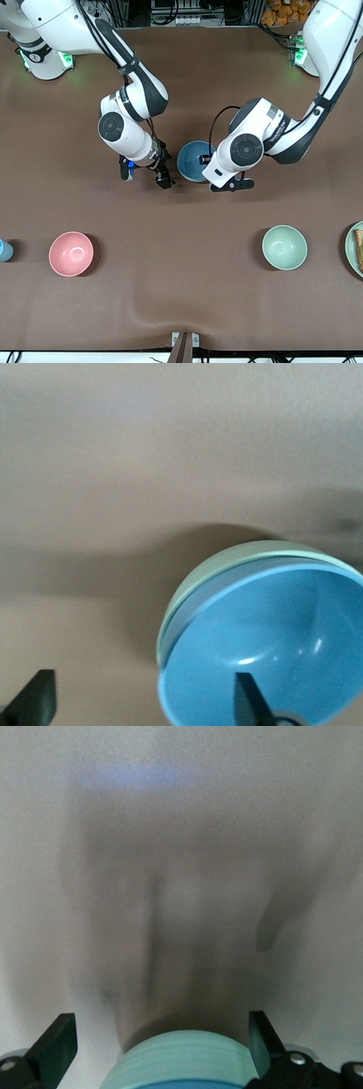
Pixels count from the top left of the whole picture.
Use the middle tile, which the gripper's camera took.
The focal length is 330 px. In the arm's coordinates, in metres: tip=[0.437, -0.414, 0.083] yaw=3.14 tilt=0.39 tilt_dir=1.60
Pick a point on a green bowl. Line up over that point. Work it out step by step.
Green bowl: at (227, 567)
Going straight down, the gripper lands at: (149, 596)
Error right in the picture ≈ 0.046 m
Error up in the picture ≈ 0.049 m
Picture right, in the arm's axes = (cos(yaw), sin(yaw)) = (cos(3.14), sin(3.14)) = (-1.000, 0.002)
Picture up, in the arm's axes = (-sin(yaw), cos(yaw)) = (-0.002, -1.000)
Move = error right × picture right + error up × picture up = 0.046 × (-1.000, 0.002) + 0.049 × (-0.002, -1.000) = (-0.046, -0.049) m
Goal = tip + move = (0.437, -0.414) + (-0.046, -0.049) = (0.391, -0.463) m
Length of the move = √((-0.046)² + (-0.049)²) = 0.067 m
Lined up already (within 0.02 m)? 0.067 ≥ 0.02, so no
